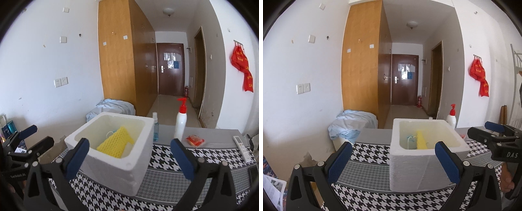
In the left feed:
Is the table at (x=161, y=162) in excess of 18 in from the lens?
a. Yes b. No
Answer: b.
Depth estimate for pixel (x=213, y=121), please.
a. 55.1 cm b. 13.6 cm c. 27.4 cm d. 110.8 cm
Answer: d.
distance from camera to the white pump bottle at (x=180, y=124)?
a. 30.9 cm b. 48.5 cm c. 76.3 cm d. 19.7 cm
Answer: a.
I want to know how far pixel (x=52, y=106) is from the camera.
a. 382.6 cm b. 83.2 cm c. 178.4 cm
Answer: b.
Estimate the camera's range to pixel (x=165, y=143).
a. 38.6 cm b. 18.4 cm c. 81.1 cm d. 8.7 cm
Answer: a.
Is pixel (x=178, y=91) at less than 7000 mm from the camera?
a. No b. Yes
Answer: b.
